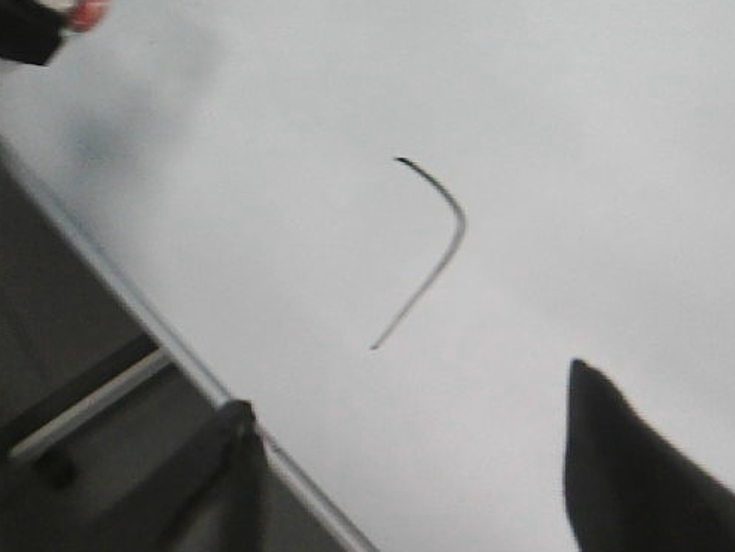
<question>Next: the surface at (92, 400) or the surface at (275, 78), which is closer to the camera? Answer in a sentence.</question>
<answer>The surface at (275, 78) sits closer.</answer>
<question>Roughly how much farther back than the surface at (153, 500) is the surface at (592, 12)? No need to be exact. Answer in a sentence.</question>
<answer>The gap is 25 cm.</answer>
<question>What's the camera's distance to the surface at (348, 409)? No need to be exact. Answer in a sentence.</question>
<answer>I'd say 46 cm.</answer>
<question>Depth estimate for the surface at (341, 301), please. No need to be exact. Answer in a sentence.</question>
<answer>It's about 46 cm away.</answer>
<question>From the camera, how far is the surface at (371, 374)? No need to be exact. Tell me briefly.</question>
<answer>About 44 cm from the camera.</answer>
